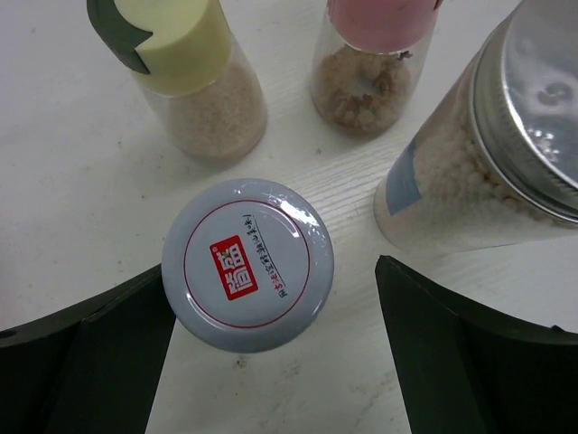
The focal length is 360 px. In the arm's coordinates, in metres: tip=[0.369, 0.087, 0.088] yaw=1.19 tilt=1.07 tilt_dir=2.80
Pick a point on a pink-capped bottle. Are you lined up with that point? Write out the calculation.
Pink-capped bottle: at (374, 41)
Going straight down, the gripper lands at: (278, 266)
Gap right in the picture ≈ 0.042 m
Gap up in the picture ≈ 0.088 m
Picture right, in the arm's axes = (cos(yaw), sin(yaw)) = (cos(1.19), sin(1.19)) = (0.372, 0.928)
Picture up, in the arm's axes = (-sin(yaw), cos(yaw)) = (-0.928, 0.372)
Move = gap right × picture right + gap up × picture up = 0.042 × (0.372, 0.928) + 0.088 × (-0.928, 0.372) = (-0.066, 0.072) m
Goal = tip + move = (0.369, 0.087) + (-0.066, 0.072) = (0.303, 0.159) m
Distance to move = √((-0.066)² + 0.072²) = 0.098 m
Lined up (within 0.02 m)? 0.098 ≥ 0.02, so no
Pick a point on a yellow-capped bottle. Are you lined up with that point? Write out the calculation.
Yellow-capped bottle: at (177, 45)
Going straight down, the gripper lands at: (278, 266)
Gap right in the picture ≈ -0.030 m
Gap up in the picture ≈ 0.076 m
Picture right, in the arm's axes = (cos(yaw), sin(yaw)) = (cos(1.19), sin(1.19)) = (0.372, 0.928)
Picture up, in the arm's axes = (-sin(yaw), cos(yaw)) = (-0.928, 0.372)
Move = gap right × picture right + gap up × picture up = -0.030 × (0.372, 0.928) + 0.076 × (-0.928, 0.372) = (-0.082, 0.000) m
Goal = tip + move = (0.369, 0.087) + (-0.082, 0.000) = (0.287, 0.087) m
Distance to move = √((-0.082)² + 0.000²) = 0.082 m
Lined up (within 0.02 m)? 0.082 ≥ 0.02, so no
